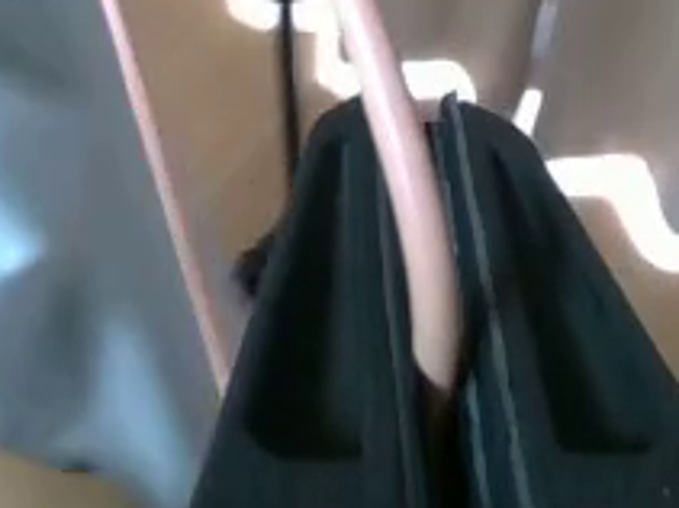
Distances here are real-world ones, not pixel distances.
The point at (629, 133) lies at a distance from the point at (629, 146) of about 25 mm.
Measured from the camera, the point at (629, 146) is 1155 mm away.
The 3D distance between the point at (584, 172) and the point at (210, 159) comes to 441 mm.
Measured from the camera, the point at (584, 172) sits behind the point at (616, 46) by 173 mm.
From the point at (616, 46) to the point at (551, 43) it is 73 mm.
